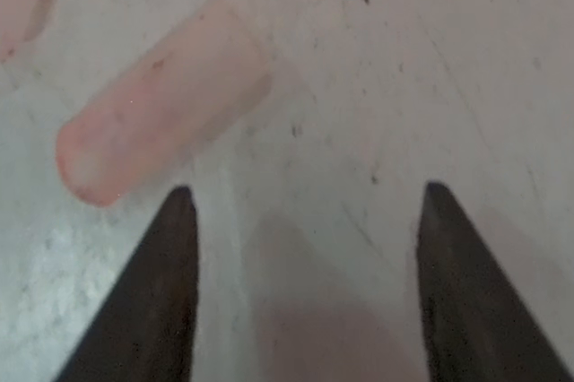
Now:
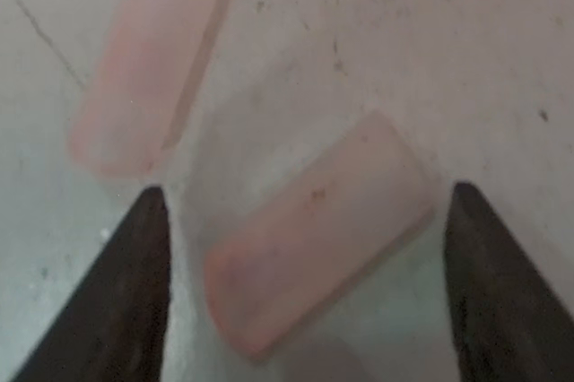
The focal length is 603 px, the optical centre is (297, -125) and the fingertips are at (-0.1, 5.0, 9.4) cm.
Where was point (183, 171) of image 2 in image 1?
[46, 58]
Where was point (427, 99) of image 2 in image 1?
out of view
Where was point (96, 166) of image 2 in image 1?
out of view
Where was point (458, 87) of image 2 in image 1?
out of view
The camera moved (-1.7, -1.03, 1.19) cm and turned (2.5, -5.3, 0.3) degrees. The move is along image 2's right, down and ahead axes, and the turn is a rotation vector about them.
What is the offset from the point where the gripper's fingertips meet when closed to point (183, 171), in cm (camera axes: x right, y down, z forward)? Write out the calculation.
In image 1: (46, 58)
Lens distortion: small
Corrected for the turn = (46, 58) rotated by (-2.5, 5.3, -0.3) degrees = (107, 82)
Disparity in y = 82 - 171 = -89 px
Pixels from centre = 82 - (-125) = 207 px
Depth = (focal length × move down - pixels from centre × move ahead) / disparity = (603 × (-1.03) - 207 × 1.19) / (-89) = (-621.09 - 246.33) / (-89) = -867.42 / (-89) = 9.7 cm
Right of the camera ≈ -1.8 cm
Down from the camera ≈ 4.5 cm
Offset = (right, down, depth) - fingertips = (-1.8, 4.5, 9.7) - (-0.1, 5.0, 9.4) = (-1.7, -0.5, 0.3) cm
Is that point where the fingertips would close? maybe
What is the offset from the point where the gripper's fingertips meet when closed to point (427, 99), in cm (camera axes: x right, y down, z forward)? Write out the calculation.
In image 1: out of view, so can't triangulate
Depth by eye ≈ 10.1 cm
Right of the camera ≈ 2.2 cm
Down from the camera ≈ 3.5 cm
Offset = (right, down, depth) - fingertips = (2.2, 3.5, 10.1) - (-0.1, 5.0, 9.4) = (2.3, -1.5, 0.7) cm
Is that point where the fingertips would close? maybe
